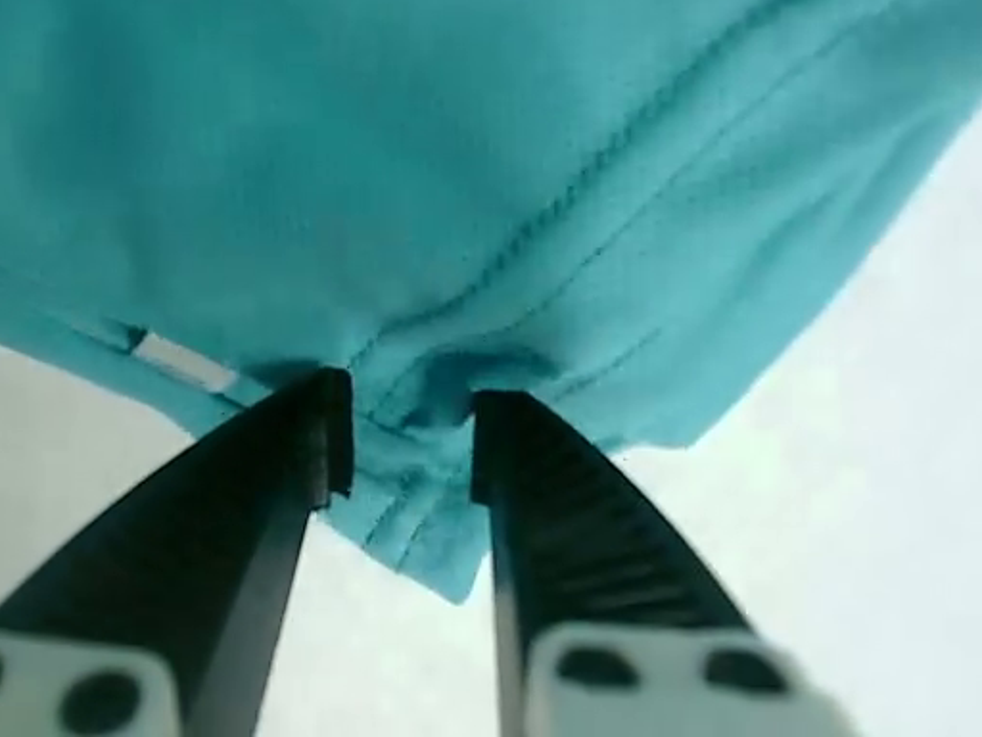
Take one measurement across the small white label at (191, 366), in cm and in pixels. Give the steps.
Actual size ≈ 1.6 cm
Endpoints: (140, 342), (230, 384)
Size in pixels = √((230 − 140)² + (384 − 342)²) = 99 px
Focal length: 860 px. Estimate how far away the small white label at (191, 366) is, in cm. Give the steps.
Depth = focal length × actual size ÷ size in pixels = 860 × 1.6 ÷ 99 = 13.9 cm
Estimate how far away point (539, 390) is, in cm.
13.3
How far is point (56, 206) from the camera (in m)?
0.13
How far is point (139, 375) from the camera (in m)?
0.14
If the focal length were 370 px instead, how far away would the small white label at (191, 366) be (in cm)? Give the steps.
Depth = focal length × actual size ÷ size in pixels = 370 × 1.6 ÷ 99 = 6.0 cm
